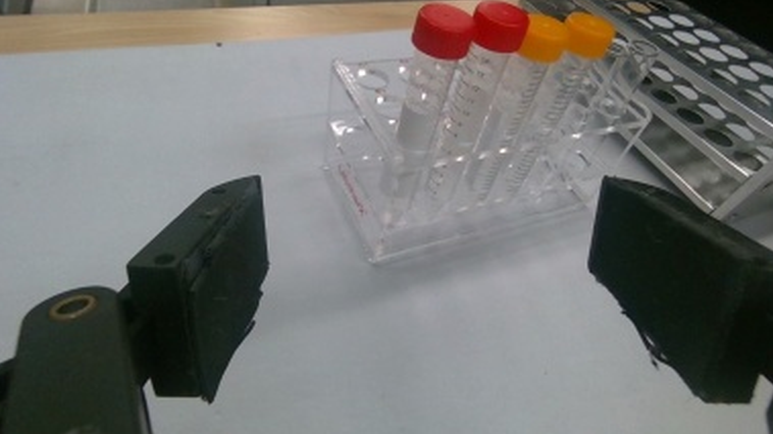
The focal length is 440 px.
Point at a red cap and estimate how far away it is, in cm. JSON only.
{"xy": [441, 37], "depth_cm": 15.0}
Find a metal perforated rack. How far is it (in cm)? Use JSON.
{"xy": [727, 139], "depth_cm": 27.4}
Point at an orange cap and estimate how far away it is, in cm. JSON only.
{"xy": [543, 43], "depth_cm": 16.9}
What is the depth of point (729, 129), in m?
0.268
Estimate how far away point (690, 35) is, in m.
0.316
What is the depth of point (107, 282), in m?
0.200
